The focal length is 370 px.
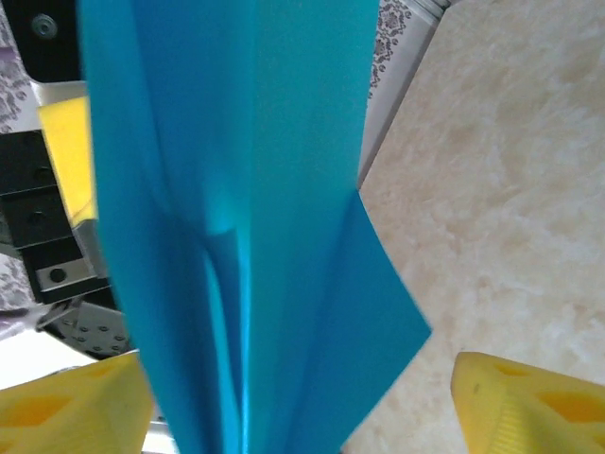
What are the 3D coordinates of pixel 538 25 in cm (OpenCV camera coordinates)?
(29.0, -25.3, 45.2)

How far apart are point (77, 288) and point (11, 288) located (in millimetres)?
594

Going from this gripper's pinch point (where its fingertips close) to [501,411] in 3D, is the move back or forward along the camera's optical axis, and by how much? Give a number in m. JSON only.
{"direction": "back", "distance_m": 0.020}

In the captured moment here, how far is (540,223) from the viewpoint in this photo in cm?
34.4

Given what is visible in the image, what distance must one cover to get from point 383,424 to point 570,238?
0.272 m

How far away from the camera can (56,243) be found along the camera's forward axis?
0.493ft

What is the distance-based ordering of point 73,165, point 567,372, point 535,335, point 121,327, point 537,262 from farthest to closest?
point 537,262 > point 535,335 > point 567,372 > point 121,327 > point 73,165

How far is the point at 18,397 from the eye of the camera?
70mm

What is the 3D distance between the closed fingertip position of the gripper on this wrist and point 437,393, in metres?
0.331

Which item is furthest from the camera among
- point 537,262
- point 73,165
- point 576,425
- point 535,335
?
point 537,262

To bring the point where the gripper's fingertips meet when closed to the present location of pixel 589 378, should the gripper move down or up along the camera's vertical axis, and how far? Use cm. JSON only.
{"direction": "down", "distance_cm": 6.9}

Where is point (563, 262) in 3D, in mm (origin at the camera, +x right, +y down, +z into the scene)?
(220, 26, 310)

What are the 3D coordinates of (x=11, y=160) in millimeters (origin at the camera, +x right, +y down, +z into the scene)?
(-112, -27, 141)

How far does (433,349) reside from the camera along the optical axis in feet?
1.302

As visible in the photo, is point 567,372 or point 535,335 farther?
point 535,335

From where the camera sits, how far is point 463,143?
1.608 ft

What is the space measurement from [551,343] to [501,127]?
262 millimetres

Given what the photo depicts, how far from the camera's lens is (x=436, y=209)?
0.487 m

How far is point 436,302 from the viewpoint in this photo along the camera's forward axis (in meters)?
0.421

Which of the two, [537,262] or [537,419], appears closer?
[537,419]

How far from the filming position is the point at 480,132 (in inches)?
18.43

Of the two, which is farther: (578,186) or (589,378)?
(578,186)

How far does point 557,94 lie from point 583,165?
4.07 inches

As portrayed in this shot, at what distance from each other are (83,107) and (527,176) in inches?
15.91

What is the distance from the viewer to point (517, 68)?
1.495ft

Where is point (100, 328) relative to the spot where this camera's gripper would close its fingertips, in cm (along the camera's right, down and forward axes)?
(-13.4, 2.9, 15.0)

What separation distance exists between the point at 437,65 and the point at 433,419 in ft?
1.818
